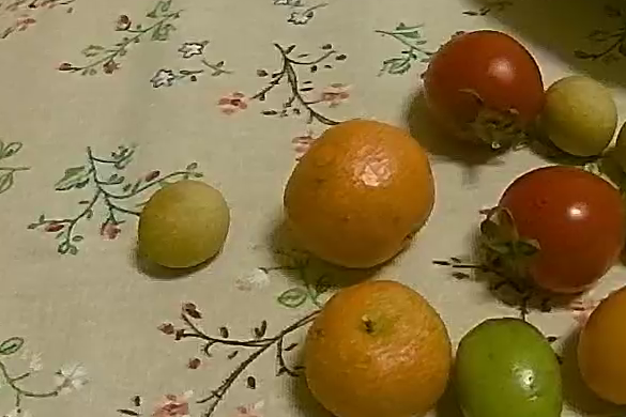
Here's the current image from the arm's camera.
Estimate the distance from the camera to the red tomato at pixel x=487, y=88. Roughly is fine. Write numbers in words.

two hundred forty-one millimetres

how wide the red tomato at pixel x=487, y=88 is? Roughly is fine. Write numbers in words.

thirty-eight millimetres

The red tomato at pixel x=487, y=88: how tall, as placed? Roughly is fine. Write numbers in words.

thirty millimetres

